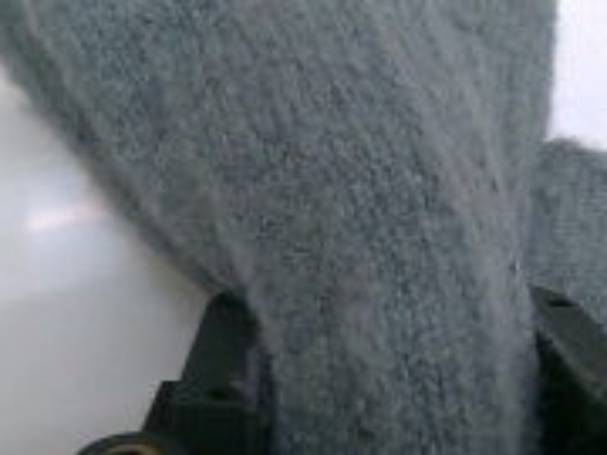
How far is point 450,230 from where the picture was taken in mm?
81

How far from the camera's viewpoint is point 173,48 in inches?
3.51

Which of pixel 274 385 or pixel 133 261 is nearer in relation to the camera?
pixel 274 385

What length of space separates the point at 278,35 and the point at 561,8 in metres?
0.089

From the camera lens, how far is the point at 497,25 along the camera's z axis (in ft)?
0.374

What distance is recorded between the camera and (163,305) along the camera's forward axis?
0.133 metres

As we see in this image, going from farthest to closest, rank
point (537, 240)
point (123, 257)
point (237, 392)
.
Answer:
1. point (123, 257)
2. point (537, 240)
3. point (237, 392)

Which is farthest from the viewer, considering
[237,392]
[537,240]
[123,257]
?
[123,257]

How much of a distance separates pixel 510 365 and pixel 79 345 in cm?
8.1

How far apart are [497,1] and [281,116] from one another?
0.170 feet

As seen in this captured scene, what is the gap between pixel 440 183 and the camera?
0.270 ft

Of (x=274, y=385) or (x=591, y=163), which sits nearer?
(x=274, y=385)

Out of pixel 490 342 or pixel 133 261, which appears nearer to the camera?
pixel 490 342

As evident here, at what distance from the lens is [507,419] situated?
77 mm

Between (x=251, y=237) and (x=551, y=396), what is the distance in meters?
0.039

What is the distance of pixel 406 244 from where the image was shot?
8.0 cm

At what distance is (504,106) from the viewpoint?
10.7cm

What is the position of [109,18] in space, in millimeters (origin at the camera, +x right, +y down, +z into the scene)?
(-23, -25, 91)

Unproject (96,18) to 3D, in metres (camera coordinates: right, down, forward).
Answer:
(-0.025, -0.025, 0.091)

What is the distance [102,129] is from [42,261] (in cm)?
5.1

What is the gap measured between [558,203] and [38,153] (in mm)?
93

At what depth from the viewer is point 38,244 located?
13.4 cm

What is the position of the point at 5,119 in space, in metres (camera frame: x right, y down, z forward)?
(-0.055, -0.020, 0.139)
